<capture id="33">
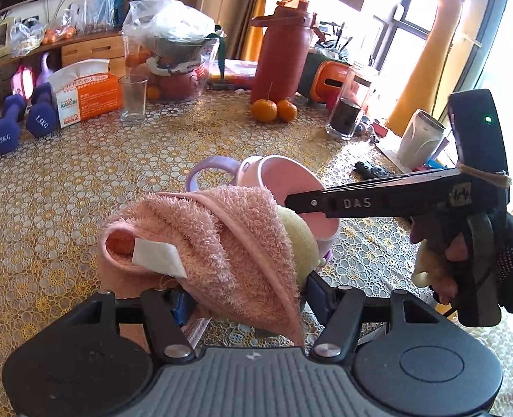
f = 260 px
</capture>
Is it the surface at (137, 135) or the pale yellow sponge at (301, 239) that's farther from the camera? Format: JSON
{"result": "surface at (137, 135)"}
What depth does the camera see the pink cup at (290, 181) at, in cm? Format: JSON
{"result_cm": 23.0}
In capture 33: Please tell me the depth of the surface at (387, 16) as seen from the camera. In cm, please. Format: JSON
{"result_cm": 186.6}
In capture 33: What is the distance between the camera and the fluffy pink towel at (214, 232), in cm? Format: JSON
{"result_cm": 10.9}
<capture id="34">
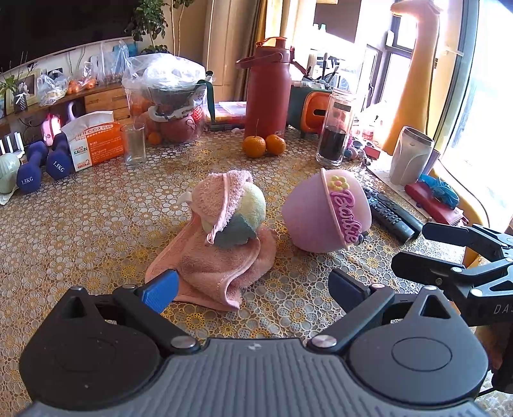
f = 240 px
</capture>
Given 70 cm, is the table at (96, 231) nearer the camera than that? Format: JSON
{"result": true}
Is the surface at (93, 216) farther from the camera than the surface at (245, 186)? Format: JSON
{"result": true}
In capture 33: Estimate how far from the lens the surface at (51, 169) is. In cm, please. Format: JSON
{"result_cm": 28.1}
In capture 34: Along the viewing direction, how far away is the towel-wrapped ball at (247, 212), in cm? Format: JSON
{"result_cm": 24.4}
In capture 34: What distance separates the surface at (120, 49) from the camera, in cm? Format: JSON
{"result_cm": 117.5}
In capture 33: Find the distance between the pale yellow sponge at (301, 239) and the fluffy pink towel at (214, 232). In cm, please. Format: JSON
{"result_cm": 4.3}
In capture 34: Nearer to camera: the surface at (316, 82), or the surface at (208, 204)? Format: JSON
{"result": "surface at (208, 204)"}
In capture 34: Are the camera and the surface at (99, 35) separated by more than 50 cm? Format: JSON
{"result": true}
